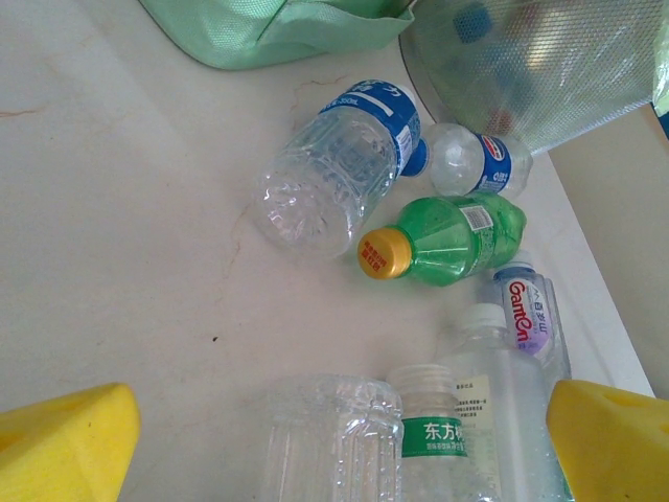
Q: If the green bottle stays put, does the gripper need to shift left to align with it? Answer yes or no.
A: No
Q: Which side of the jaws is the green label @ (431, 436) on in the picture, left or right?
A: Right
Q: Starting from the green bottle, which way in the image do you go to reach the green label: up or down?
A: Down
